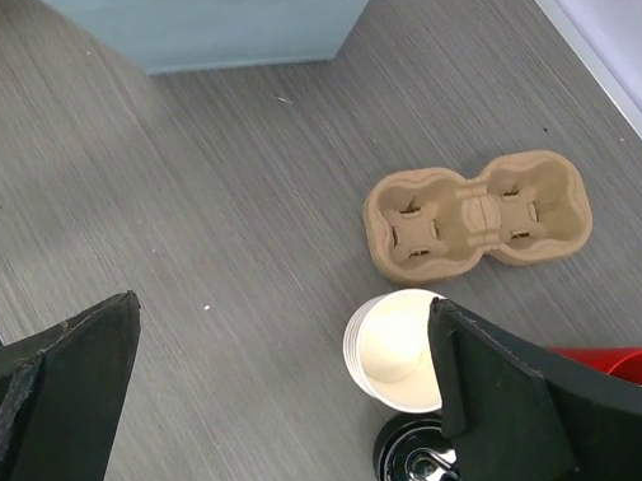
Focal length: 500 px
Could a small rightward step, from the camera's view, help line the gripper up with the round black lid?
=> Yes
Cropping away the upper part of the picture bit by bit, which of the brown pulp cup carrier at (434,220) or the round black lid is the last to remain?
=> The round black lid
